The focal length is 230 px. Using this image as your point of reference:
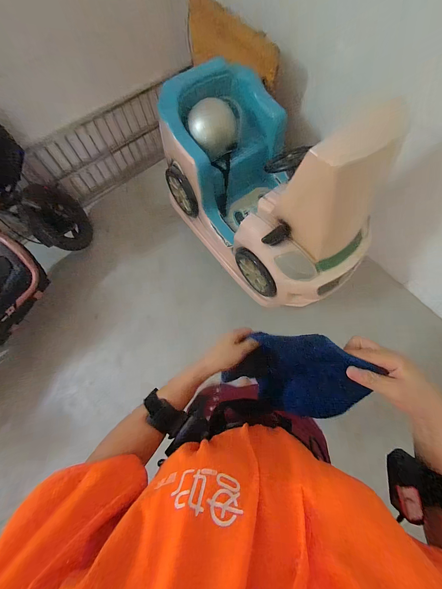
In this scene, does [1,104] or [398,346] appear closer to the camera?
[1,104]

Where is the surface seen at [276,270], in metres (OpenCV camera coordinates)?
(0.217, -0.093, 0.892)

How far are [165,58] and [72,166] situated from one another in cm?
89.5

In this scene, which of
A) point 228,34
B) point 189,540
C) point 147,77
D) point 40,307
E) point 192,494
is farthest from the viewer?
point 147,77

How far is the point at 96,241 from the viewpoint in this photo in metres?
1.493

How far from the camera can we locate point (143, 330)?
137.9cm

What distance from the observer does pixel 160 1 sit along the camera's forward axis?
4.166ft

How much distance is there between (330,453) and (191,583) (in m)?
0.587

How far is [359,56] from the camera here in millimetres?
1010

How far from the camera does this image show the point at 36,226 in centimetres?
123.0

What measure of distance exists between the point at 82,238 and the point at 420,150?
1861mm

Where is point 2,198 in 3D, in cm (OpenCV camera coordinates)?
(-102.2, -44.9, 106.6)

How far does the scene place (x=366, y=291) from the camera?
4.588ft

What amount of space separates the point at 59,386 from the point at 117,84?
1782 millimetres

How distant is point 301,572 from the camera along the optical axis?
14.7 centimetres

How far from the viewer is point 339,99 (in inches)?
44.48

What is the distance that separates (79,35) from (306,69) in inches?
45.47

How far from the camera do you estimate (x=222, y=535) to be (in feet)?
0.528

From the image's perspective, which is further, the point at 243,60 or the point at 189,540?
the point at 243,60

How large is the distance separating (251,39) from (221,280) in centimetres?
128.5

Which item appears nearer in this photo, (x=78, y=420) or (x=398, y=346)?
(x=78, y=420)

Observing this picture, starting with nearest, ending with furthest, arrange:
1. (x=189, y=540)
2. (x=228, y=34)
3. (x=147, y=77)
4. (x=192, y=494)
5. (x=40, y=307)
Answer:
1. (x=189, y=540)
2. (x=192, y=494)
3. (x=228, y=34)
4. (x=40, y=307)
5. (x=147, y=77)

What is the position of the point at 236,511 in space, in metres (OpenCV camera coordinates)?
(0.012, 0.168, 0.176)
